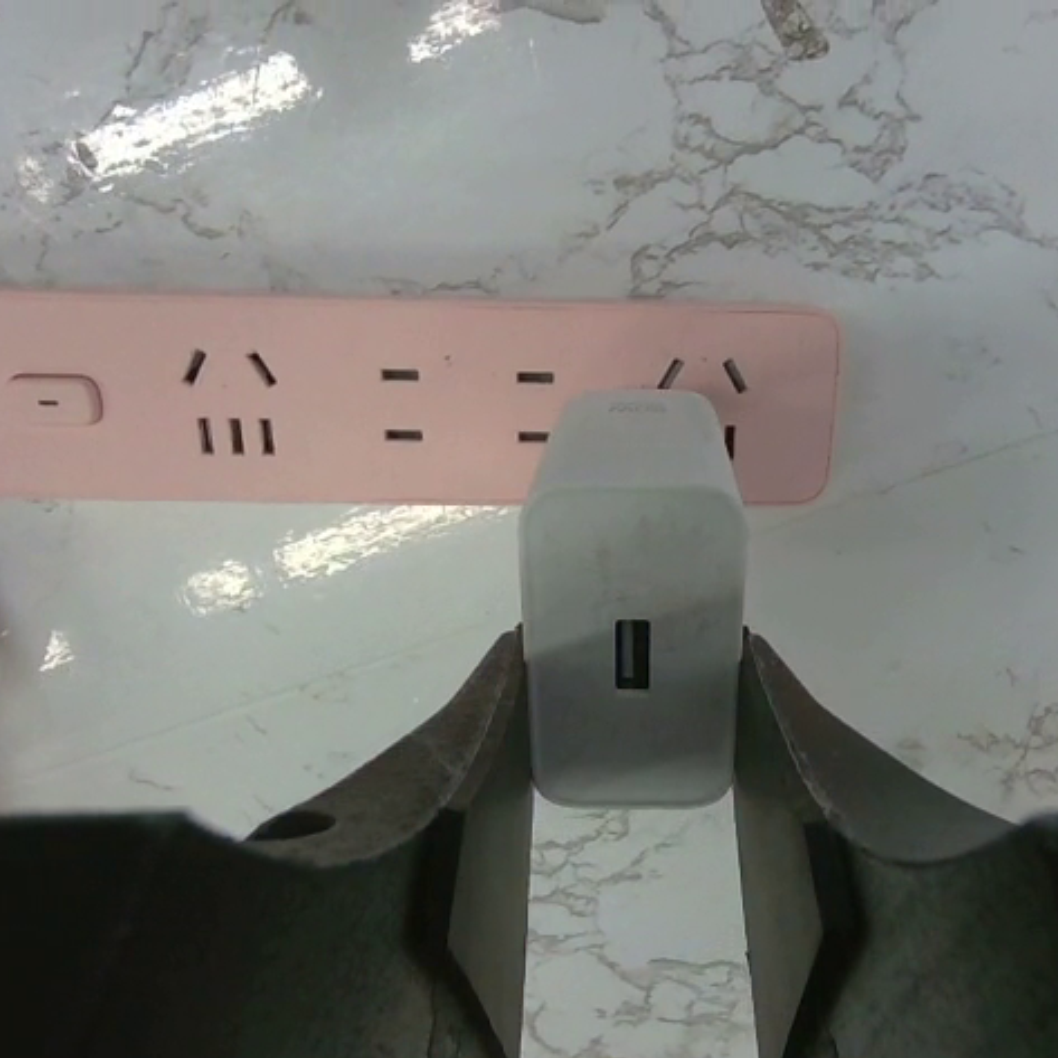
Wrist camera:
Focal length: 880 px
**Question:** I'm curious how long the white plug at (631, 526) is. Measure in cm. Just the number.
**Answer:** 7.1

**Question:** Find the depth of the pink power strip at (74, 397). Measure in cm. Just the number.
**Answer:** 17.8

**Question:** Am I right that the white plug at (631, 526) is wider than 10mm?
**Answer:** yes

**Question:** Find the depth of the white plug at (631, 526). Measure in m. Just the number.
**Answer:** 0.118

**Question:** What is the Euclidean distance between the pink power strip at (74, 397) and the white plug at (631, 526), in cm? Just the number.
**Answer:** 13.3

